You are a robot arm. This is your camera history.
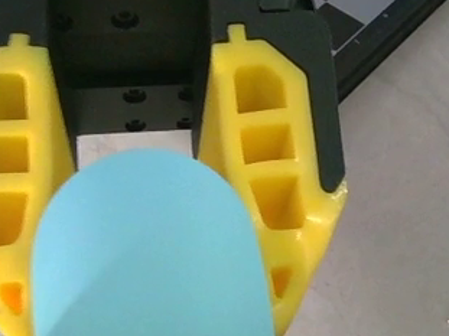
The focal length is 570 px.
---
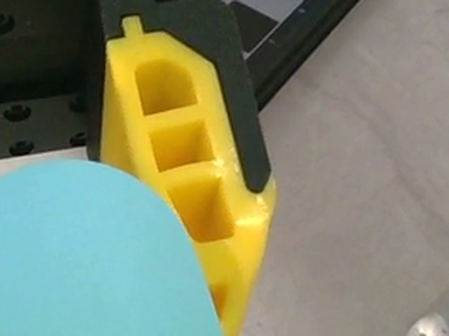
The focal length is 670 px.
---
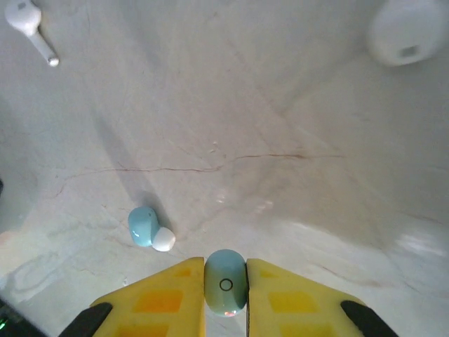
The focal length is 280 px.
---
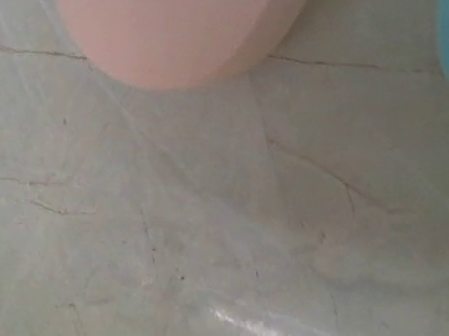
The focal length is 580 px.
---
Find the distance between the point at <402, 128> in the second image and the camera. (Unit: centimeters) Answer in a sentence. I'd estimate 48.2 cm.
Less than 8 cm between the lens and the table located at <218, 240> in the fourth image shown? No
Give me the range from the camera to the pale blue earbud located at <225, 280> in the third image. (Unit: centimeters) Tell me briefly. Estimated at 8.3 cm.
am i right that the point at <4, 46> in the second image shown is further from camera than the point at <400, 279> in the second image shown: No
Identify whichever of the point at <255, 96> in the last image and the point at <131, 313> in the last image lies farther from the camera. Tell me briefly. Looks like the point at <131, 313> in the last image.
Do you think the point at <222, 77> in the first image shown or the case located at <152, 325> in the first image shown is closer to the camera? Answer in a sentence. I'd say the case located at <152, 325> in the first image shown.
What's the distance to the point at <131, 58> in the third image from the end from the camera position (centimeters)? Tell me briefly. 12.1 cm or so.
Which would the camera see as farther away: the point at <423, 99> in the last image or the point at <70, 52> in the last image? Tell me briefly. The point at <70, 52> in the last image, by depth.
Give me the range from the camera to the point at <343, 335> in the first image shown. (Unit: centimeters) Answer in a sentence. It's about 37.2 cm away.
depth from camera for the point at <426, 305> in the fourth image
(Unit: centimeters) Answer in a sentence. It's about 10.5 cm away.
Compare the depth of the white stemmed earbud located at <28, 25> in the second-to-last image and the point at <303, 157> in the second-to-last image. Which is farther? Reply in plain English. The white stemmed earbud located at <28, 25> in the second-to-last image, I'd say.
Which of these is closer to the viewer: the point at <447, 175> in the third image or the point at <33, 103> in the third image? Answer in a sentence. That's the point at <447, 175> in the third image.
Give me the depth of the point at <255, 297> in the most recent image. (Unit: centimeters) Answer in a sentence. I'd say 12.0 cm.
